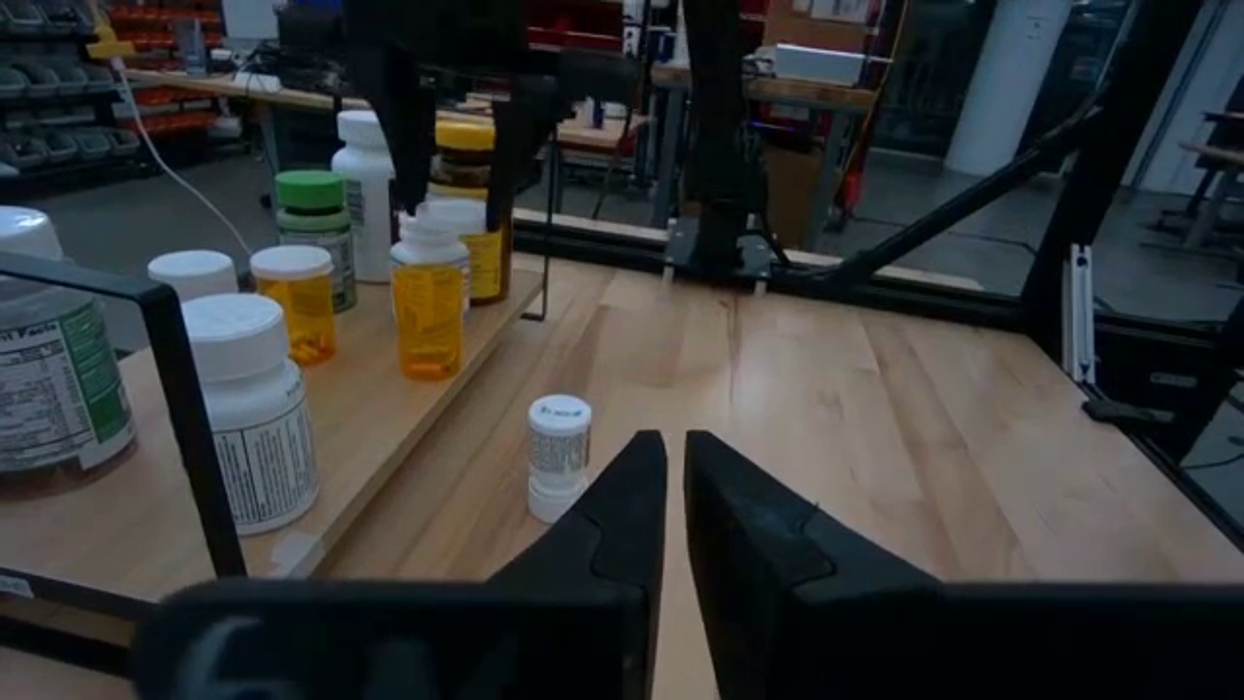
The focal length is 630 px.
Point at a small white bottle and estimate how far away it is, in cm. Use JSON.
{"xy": [236, 321], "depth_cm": 24.4}
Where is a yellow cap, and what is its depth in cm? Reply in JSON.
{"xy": [459, 135], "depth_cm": 45.9}
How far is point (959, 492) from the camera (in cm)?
43.0
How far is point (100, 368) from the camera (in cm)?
28.2
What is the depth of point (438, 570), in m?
0.321
